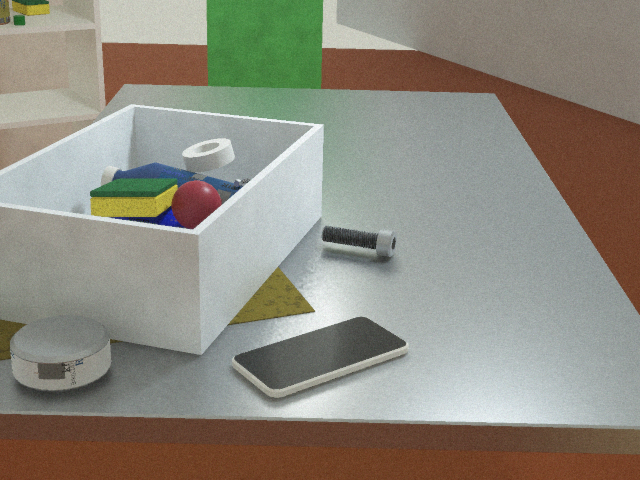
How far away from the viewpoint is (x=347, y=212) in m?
1.252

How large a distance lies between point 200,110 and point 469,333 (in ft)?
2.912

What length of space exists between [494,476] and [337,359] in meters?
1.006

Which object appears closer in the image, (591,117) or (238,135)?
(238,135)

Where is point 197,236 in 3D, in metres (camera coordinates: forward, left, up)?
(0.851, 0.107, 0.003)

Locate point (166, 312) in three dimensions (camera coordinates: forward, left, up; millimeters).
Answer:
(890, 141, -66)

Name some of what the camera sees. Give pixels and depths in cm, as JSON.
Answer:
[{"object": "phone", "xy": [318, 356], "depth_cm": 88.5}, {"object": "can", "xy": [60, 353], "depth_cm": 82.2}]

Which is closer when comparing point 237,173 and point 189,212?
point 189,212

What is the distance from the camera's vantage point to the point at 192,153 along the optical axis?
1125mm

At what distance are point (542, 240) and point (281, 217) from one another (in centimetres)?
33.1

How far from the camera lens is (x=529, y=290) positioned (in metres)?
1.046

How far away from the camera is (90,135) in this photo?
3.764 ft

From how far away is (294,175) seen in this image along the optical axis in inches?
43.28

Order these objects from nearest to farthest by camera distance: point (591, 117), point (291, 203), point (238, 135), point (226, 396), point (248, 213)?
point (226, 396) < point (248, 213) < point (291, 203) < point (238, 135) < point (591, 117)

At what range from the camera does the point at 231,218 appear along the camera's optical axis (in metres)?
0.924

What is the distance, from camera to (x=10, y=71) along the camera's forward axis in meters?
3.078

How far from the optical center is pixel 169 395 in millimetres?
833

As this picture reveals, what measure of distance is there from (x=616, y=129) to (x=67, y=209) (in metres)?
3.270
